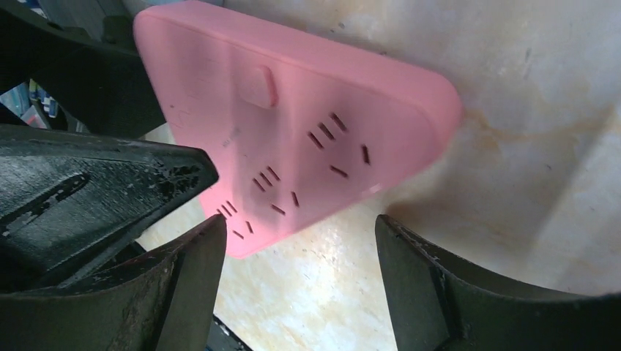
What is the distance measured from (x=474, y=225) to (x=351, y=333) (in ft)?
0.36

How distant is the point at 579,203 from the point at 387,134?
6.7 centimetres

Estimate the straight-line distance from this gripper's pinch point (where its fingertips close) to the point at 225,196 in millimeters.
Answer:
45

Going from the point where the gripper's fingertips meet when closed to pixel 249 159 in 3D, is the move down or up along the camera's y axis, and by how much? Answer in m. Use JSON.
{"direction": "up", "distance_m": 0.028}

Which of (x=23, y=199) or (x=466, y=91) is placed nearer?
(x=23, y=199)

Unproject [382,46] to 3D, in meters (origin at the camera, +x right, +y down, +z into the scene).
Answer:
(0.028, -0.052, 0.124)

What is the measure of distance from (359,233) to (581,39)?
11.3 cm

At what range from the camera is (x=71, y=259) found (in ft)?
0.33

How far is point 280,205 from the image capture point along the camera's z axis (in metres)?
0.14

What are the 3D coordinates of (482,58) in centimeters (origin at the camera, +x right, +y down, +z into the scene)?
(5.7, -4.0, 10.4)

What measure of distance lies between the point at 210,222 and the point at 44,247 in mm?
53

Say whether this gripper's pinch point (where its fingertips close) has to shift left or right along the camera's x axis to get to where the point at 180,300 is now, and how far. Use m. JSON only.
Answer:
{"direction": "left", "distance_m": 0.035}

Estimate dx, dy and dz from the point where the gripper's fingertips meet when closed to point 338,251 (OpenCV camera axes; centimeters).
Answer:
(2.0, 2.1, 2.8)

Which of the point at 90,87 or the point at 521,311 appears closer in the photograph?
the point at 521,311

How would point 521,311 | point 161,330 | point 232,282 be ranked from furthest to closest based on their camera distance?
point 232,282 → point 161,330 → point 521,311

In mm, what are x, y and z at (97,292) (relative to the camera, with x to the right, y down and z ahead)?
(-42, 23, 61)

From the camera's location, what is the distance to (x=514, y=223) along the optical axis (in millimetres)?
115

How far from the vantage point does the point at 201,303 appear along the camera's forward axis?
4.41 inches

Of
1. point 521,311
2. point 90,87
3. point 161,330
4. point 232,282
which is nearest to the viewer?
point 521,311

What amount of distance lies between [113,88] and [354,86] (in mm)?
134

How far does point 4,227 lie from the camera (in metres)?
0.09

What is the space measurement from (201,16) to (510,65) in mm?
113

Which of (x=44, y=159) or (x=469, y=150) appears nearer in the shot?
(x=44, y=159)

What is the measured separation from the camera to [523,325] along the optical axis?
5.0 cm

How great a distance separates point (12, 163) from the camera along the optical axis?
0.08 metres

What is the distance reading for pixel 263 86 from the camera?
11.2 cm

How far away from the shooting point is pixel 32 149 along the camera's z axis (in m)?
0.08
